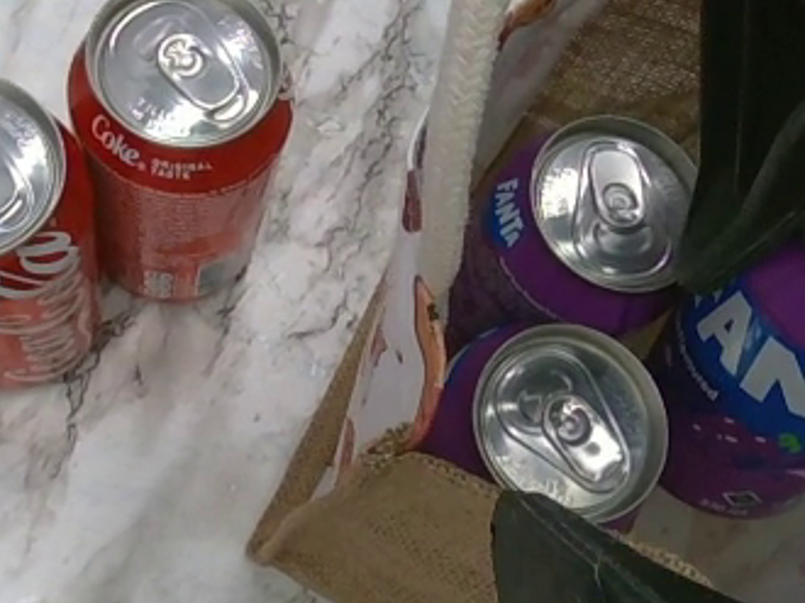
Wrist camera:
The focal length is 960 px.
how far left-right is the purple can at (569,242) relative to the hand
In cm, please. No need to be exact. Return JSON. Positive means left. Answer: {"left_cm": -9}
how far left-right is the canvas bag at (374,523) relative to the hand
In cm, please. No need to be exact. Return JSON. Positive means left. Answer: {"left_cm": -4}
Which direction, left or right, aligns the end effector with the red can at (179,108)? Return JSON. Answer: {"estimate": "left"}
